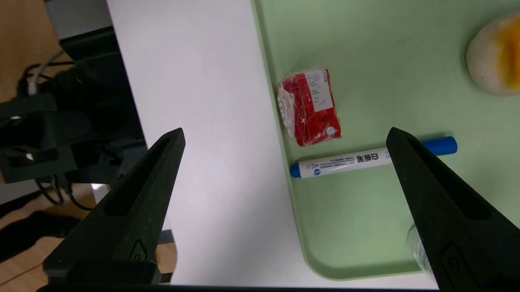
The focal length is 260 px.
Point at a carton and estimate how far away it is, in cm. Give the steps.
Pixel: (308, 107)
Opposite edges: (300, 72), (315, 144)
Apparent span = sqrt((315 - 300)**2 + (144 - 72)**2) = 74 px
True span ~ 4.5 cm
Distance from the camera = focal length * true span / apparent span = 260 * 4.5 / 74 = 15.8 cm
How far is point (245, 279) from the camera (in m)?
0.294
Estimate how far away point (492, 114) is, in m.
0.233
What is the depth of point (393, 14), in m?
0.228
